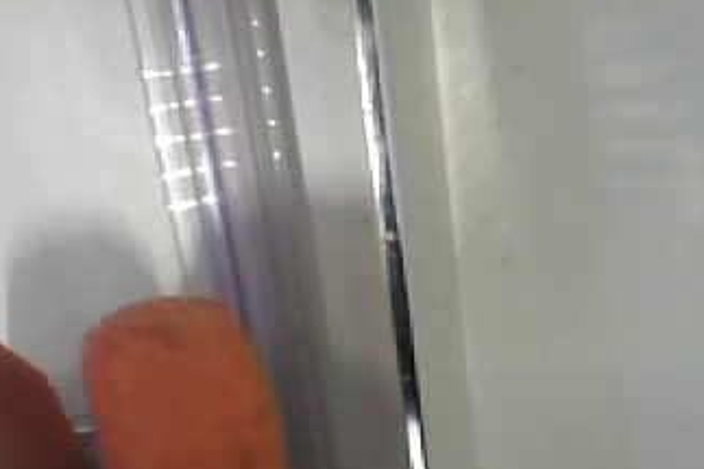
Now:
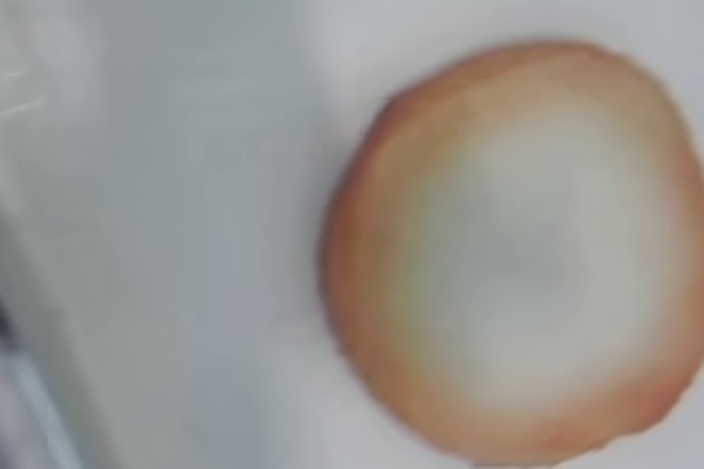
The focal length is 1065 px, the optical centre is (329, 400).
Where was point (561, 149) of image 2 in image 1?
out of view
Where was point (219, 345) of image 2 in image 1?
out of view
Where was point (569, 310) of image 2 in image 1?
out of view
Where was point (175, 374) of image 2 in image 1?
[560, 15]
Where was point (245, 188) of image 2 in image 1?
out of view
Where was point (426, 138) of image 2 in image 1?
out of view
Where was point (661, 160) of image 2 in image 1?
out of view
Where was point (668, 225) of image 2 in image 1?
out of view
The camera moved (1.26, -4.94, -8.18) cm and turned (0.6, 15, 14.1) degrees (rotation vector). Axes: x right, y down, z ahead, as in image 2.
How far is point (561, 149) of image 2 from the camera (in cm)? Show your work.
Same point in image 1: out of view, so can't triangulate
Depth ≈ 24.5 cm
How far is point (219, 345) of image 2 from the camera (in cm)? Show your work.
Same point in image 1: out of view, so can't triangulate
Depth ≈ 23.9 cm
